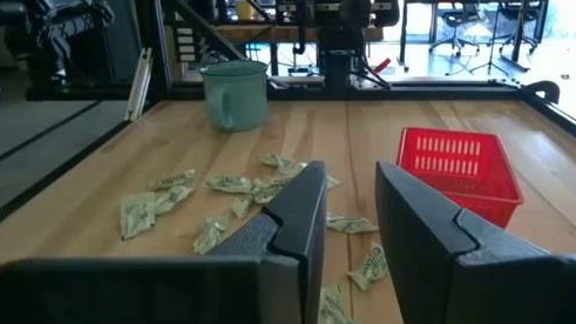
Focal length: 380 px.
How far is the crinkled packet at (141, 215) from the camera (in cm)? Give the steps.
Physical size ≈ 3.5 cm
Edge pixels: (121, 217), (155, 215)
Size in pixels = √((155 - 121)² + (217 - 215)²) = 34 px
Depth = focal length × physical size / size in pixels = 380 × 3.5 / 34 = 39.1 cm
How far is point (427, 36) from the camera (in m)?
4.073
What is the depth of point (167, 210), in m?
0.403
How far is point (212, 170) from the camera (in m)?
0.497
